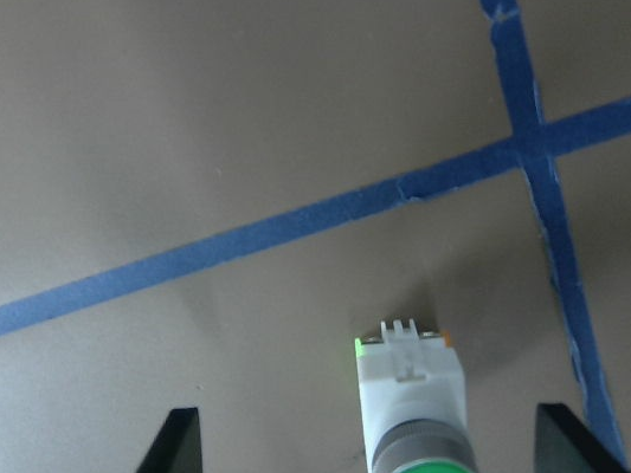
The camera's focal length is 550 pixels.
please estimate depth for the spot seen at x=413, y=402
Measure in metres.
Answer: Approx. 0.152 m
how far away is the point at x=498, y=95 from the camera in this shot
Measure in metres.
Answer: Approx. 0.162 m
How far does the camera sit from the point at x=484, y=11? Measure in metres.
Answer: Approx. 0.155 m
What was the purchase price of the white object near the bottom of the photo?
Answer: The photo does not show what the white object cost.
If you stretched a string from the point at x=484, y=11 straight to the spot seen at x=413, y=402, how long would it be? Measure in metres.
Answer: Approx. 0.113 m
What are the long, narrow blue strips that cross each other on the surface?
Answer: Strips of blue tape
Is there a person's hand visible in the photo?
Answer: No, none is visible.
